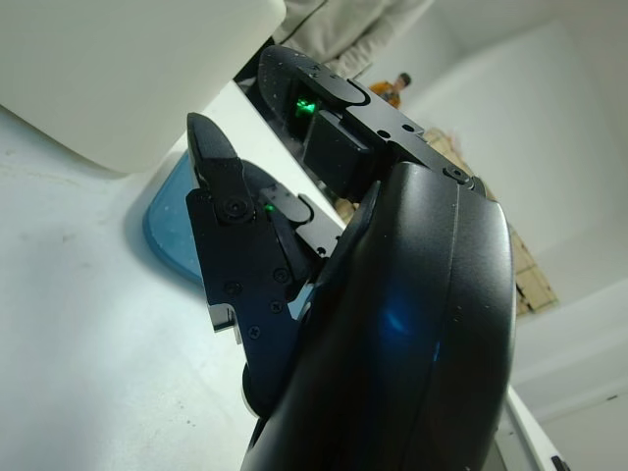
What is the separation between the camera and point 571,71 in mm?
2802

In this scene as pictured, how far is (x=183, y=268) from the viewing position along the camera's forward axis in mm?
213

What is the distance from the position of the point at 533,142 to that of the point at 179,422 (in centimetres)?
389.0

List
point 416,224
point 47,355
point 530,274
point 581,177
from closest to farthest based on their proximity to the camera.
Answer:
point 416,224
point 47,355
point 530,274
point 581,177

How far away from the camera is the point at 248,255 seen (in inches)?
3.17

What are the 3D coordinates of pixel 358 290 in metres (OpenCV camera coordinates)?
(0.010, 0.011, 0.054)

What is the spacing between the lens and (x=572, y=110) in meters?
2.85

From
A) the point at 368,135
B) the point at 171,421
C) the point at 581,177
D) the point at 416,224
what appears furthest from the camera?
the point at 581,177

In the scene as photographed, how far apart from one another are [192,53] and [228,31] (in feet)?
0.08

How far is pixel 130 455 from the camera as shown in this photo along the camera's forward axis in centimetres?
13.8

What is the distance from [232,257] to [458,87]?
3.85m

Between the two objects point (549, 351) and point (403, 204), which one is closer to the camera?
point (403, 204)

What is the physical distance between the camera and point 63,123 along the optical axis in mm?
177

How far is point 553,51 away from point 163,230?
13.326ft

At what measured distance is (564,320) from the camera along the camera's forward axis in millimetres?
2659

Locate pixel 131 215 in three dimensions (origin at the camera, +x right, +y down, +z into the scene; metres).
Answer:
(-0.123, -0.011, 0.211)

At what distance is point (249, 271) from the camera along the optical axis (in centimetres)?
7.8

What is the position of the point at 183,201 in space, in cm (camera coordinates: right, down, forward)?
(-10.5, -2.5, 25.8)

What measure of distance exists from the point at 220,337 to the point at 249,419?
0.192ft

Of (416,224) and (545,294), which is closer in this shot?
(416,224)

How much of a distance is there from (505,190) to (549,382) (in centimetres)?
187.9

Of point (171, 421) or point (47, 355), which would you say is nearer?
point (47, 355)

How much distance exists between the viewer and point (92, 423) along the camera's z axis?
13.3cm
